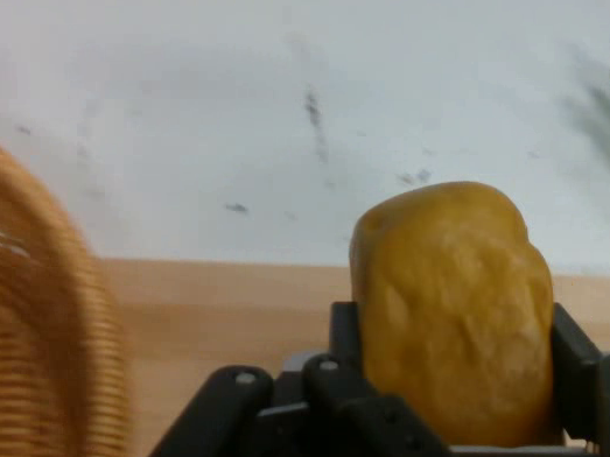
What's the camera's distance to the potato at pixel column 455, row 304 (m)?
0.151 m
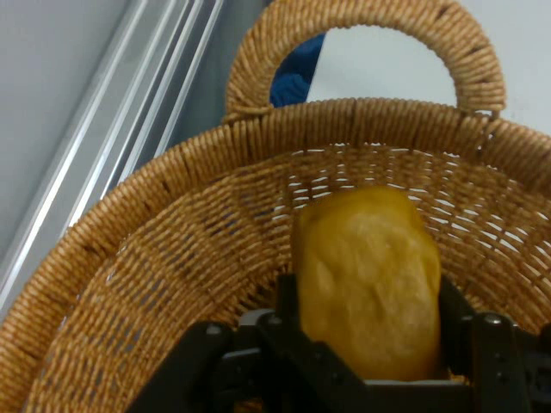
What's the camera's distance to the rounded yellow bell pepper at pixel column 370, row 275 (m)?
0.151 m
